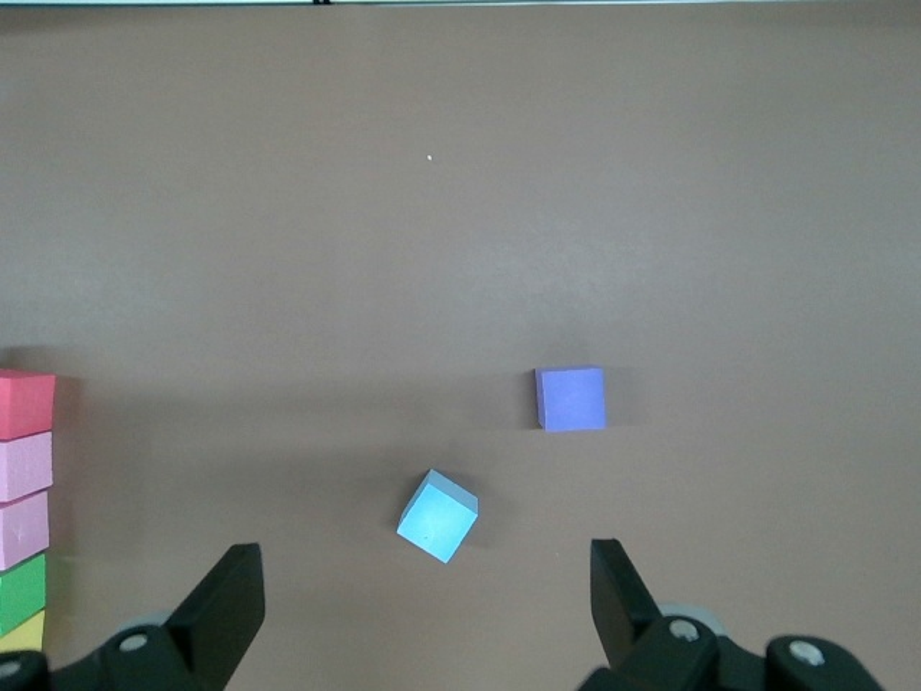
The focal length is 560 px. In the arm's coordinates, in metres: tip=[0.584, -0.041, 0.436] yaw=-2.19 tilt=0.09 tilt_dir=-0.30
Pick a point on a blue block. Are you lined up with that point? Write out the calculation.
Blue block: at (436, 521)
Spot straight below the gripper: (462, 392)
Offset right in the image ≈ -0.025 m
Offset up in the image ≈ -0.122 m
Image right, in the arm's axes = (cos(yaw), sin(yaw)) = (cos(-2.19), sin(-2.19)) = (-0.580, -0.814)
Image up, in the arm's axes = (-sin(yaw), cos(yaw)) = (0.814, -0.580)
Move = offset right * image right + offset up * image up = -0.025 * (-0.580, -0.814) + (-0.122) * (0.814, -0.580) = (-0.085, 0.091) m
Target = tip + move = (0.584, -0.041) + (-0.085, 0.091) = (0.499, 0.050) m
Length of the move = sqrt((-0.085)^2 + 0.091^2) = 0.125 m
Lined up (within 0.02 m)? 0.125 >= 0.02, so no
